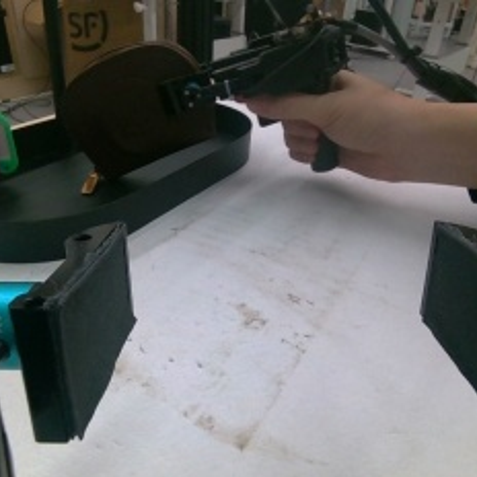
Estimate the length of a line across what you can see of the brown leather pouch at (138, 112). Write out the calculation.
Actual size ≈ 8.2 cm
Opposite edges: (112, 51), (158, 157)
Apparent size = √((158 - 112)² + (157 - 51)²) = 116 px
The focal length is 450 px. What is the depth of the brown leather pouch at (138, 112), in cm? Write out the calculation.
Distance from the camera = focal length · actual size / apparent size = 450 · 8.2 / 116 = 31.8 cm
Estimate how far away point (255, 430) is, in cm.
18.6
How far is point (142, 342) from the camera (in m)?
0.223
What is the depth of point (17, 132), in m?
0.369
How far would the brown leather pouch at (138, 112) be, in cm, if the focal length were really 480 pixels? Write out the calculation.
Distance from the camera = focal length · actual size / apparent size = 480 · 8.2 / 116 = 33.9 cm
